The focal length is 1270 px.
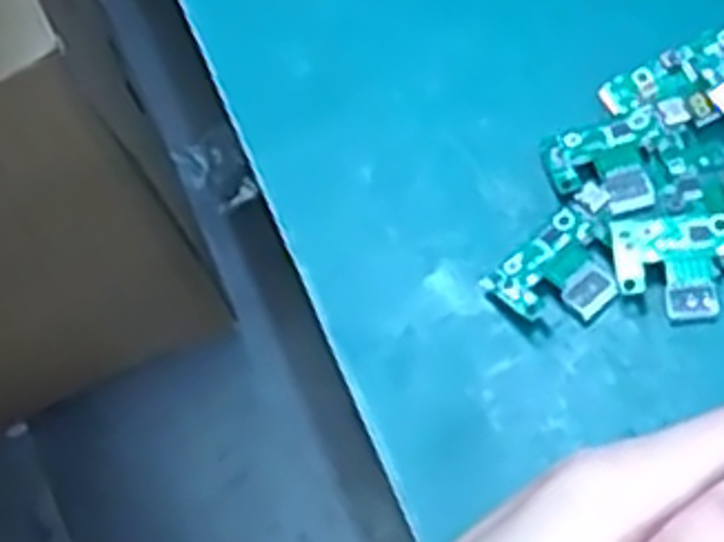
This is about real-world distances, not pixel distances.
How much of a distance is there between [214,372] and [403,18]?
80.8 centimetres

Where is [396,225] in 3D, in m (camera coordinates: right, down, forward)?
(0.010, -0.013, 0.348)

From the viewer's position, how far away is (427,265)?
34.3 cm

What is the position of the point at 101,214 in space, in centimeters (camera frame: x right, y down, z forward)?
(-17.7, -4.0, 88.5)

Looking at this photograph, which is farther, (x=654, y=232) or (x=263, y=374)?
(x=263, y=374)

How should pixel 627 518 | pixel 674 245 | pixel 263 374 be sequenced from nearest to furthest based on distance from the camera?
pixel 627 518 → pixel 674 245 → pixel 263 374

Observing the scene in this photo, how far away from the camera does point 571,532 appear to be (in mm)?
243

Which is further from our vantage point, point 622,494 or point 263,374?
point 263,374

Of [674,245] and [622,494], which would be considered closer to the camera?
[622,494]

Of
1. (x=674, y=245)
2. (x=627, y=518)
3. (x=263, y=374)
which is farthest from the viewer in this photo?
(x=263, y=374)

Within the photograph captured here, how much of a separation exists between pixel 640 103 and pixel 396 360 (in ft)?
0.319

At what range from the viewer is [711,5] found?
35.0 cm

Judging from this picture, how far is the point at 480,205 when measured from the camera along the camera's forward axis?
0.346 meters

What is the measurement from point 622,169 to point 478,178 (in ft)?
0.132

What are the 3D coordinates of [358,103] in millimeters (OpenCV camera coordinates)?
(-1, -48, 365)

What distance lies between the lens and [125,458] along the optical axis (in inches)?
45.17

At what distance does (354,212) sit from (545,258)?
0.057 metres

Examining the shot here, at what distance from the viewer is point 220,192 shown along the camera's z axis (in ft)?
3.948

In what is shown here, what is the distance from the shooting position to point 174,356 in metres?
1.165

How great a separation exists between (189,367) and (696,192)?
34.17 inches

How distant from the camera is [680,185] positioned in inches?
13.13

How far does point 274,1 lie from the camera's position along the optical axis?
386 mm

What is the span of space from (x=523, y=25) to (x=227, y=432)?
32.10 inches
